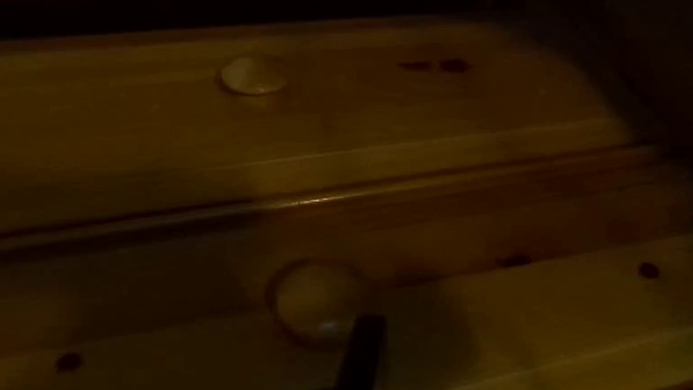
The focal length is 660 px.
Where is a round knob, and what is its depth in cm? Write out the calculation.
Location: (252, 76)
Edge pixels: (220, 82), (279, 70)
Size in the image = √((279 − 220)² + (82 − 70)²) = 60 px
Real size ≈ 4.1 cm
Distance from the camera = focal length × real size ÷ size in the image = 660 × 4.1 ÷ 60 = 45.1 cm
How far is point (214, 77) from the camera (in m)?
0.453
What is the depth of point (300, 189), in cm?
37.9
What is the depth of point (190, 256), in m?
0.336
